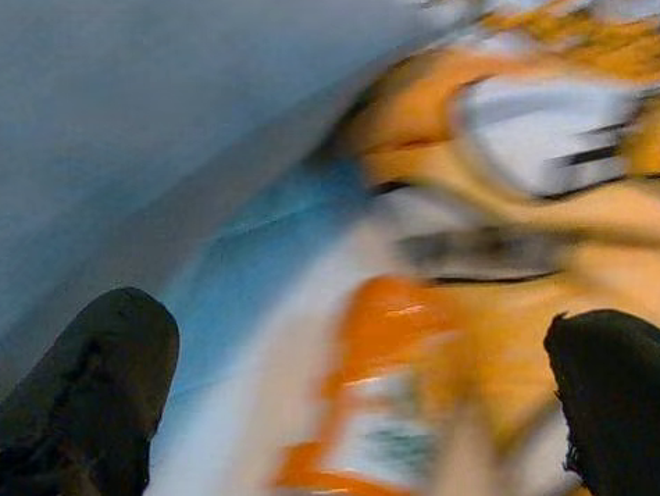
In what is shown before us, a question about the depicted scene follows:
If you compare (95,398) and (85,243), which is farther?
(85,243)

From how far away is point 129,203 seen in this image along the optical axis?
7.20 inches

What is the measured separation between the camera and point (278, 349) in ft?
0.829

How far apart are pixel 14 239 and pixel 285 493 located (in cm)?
13.1

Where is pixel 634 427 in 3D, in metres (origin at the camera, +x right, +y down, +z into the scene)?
(0.043, 0.025, 0.079)

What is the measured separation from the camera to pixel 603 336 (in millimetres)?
87

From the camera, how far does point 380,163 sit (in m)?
0.279

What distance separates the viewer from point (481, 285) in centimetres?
23.4

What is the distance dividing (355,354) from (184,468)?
0.083 metres

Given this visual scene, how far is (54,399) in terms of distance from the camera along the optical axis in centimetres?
6.5

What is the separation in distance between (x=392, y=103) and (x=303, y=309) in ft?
0.373

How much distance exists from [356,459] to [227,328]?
0.089 m

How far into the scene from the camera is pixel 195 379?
9.78 inches

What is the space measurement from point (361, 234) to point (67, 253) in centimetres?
15.7

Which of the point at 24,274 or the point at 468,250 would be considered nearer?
the point at 24,274

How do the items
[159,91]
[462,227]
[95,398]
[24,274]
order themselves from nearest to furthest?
[95,398], [24,274], [159,91], [462,227]

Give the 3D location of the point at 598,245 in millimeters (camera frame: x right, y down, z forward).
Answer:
(105, -1, 222)

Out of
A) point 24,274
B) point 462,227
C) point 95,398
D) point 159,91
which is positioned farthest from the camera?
point 462,227

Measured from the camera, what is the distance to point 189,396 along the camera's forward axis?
243 millimetres

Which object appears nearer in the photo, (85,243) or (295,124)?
(85,243)

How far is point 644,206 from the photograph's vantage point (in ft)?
0.772

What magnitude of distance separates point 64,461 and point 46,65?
5.56 inches

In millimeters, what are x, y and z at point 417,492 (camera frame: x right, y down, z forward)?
(32, 89, 202)
